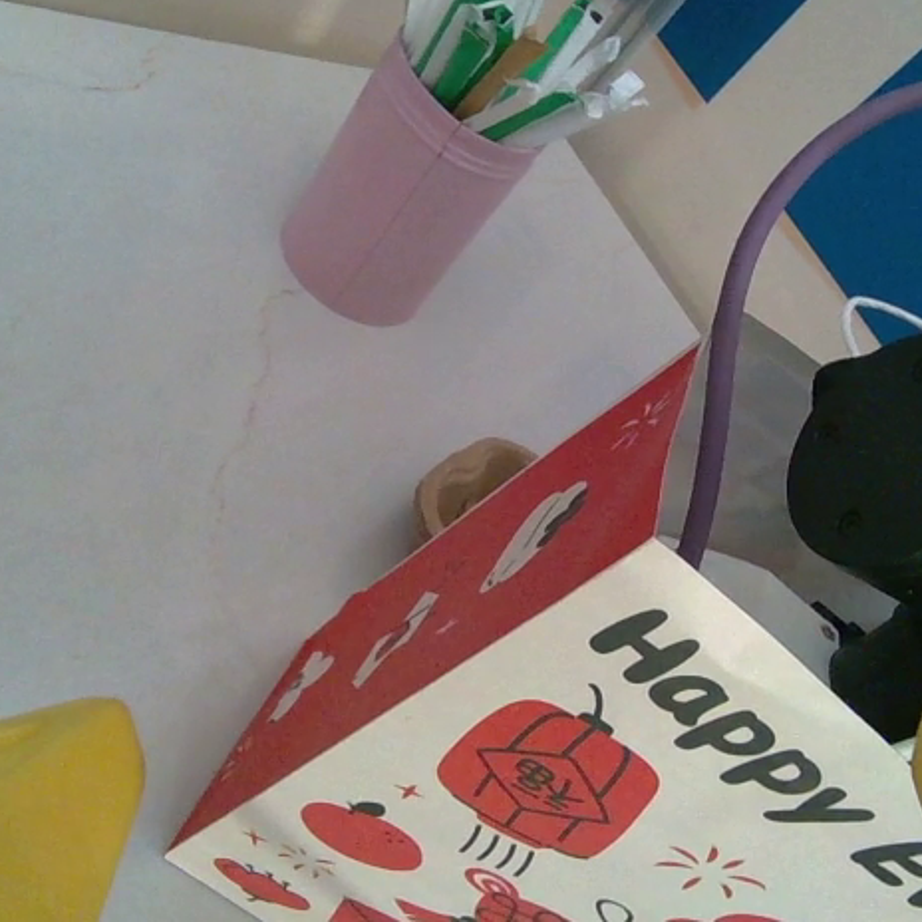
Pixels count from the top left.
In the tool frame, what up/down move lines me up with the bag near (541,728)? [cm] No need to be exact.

down: 6 cm

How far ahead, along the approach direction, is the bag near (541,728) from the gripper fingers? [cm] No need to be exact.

6 cm

